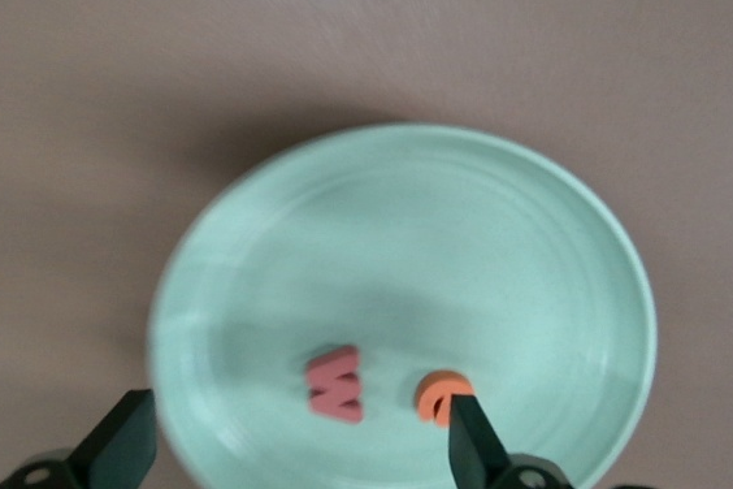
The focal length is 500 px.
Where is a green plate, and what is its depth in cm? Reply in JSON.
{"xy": [428, 246], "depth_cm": 20.6}
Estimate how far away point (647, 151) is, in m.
0.200
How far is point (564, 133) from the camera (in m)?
0.199
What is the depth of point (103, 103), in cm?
19.7
